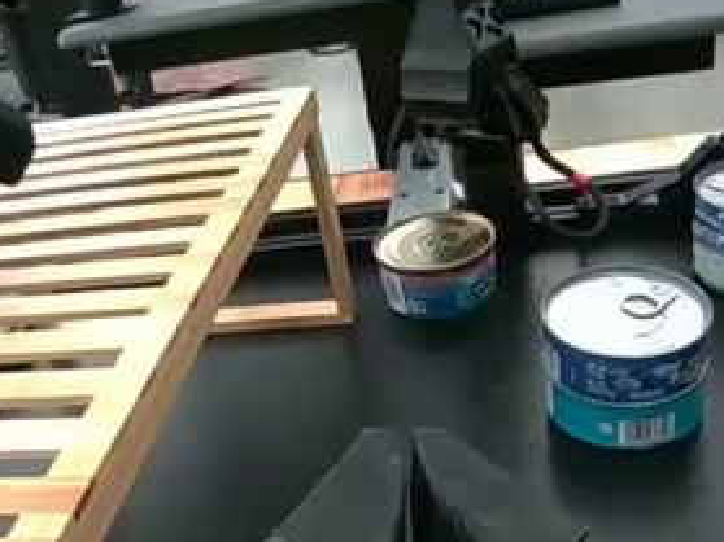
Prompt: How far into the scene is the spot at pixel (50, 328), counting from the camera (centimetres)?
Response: roughly 32.7 centimetres

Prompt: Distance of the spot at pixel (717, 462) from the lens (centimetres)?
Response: roughly 42.6 centimetres

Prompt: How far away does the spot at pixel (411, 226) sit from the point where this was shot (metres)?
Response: roughly 0.621 metres

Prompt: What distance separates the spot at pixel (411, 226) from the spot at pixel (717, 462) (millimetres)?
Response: roughly 274 millimetres

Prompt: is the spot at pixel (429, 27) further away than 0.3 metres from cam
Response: yes

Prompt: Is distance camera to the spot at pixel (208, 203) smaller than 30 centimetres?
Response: no

